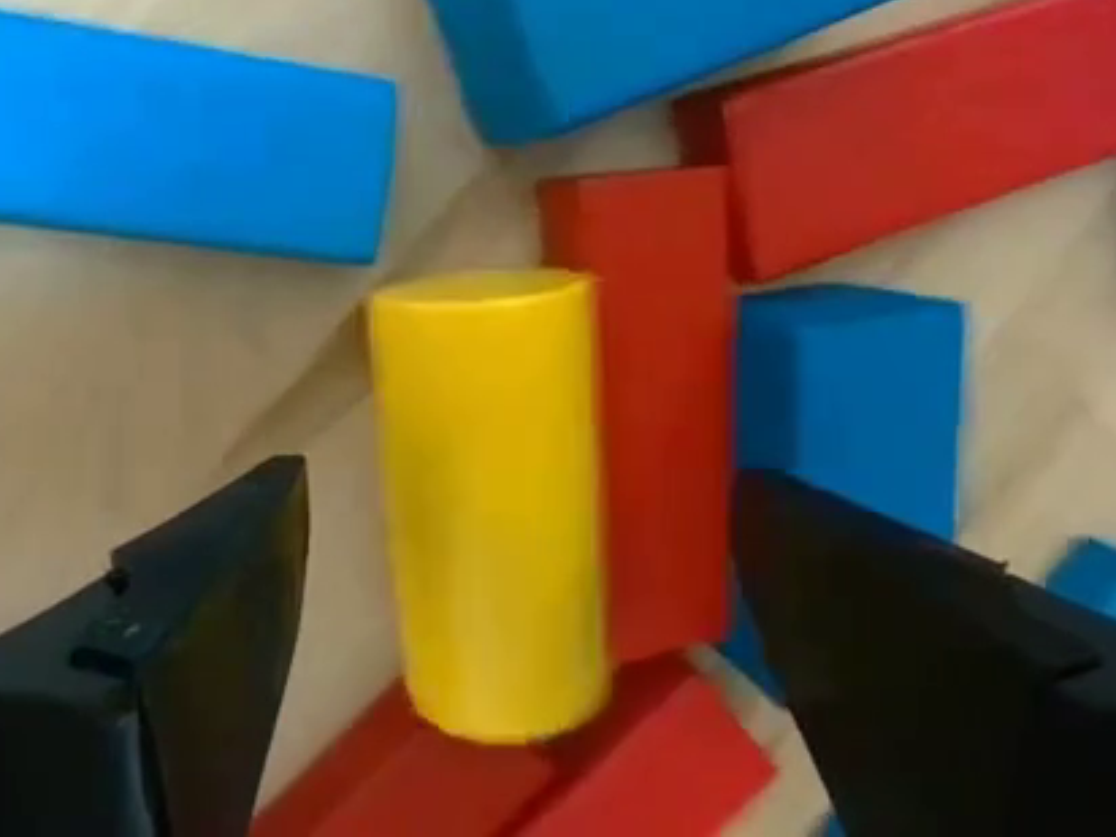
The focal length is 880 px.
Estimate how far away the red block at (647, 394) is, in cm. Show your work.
Actual size ≈ 7.4 cm
Edge pixels: (632, 171), (665, 655)
Size in the image = √((665 − 632)² + (655 − 171)²) = 485 px
Depth = focal length × actual size / size in the image = 880 × 7.4 / 485 = 13.4 cm
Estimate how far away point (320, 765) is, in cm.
14.1
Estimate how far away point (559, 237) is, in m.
0.128
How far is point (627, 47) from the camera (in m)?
0.104
